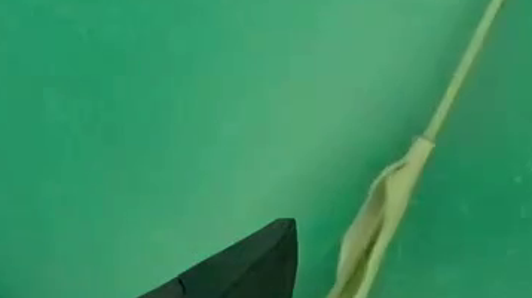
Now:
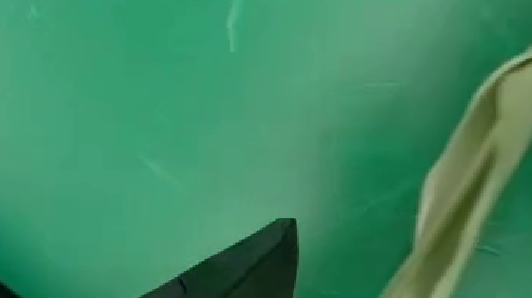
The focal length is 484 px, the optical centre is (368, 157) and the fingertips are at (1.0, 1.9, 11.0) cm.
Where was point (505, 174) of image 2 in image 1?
[389, 235]
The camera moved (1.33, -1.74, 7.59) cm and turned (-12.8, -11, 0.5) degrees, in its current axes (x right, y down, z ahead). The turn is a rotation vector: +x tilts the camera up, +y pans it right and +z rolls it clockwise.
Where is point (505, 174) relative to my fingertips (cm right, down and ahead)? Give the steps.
In image 1: (389, 235)
Lens distortion: small
Without the rotation = (389, 235) rotated by (12.8, 11, -0.5) degrees = (484, 126)
Shift in y = 126 - 174 = -48 px
Pixels from centre = 126 - 157 = -31 px
Depth = (focal length * move down - pixels from centre * move ahead) / shift = (484 * (-1.74) - (-31) * 7.59) / (-48) = (-842.16 - (-235.29)) / (-48) = -606.87 / (-48) = 12.6 cm
Right of the camera = (x - centre x) * depth / focal length = (505 - 368) * 12.6 / 484 = 3.6 cm
Down from the camera = (y - centre y) * depth / focal length = (174 - 157) * 12.6 / 484 = 0.4 cm
From the fingertips = (right, down, depth) - fingertips = (3.6, 0.4, 12.6) - (1.0, 1.9, 11.0) = (2.6, -1.5, 1.6) cm
Would the fingertips close on that exact spot? no
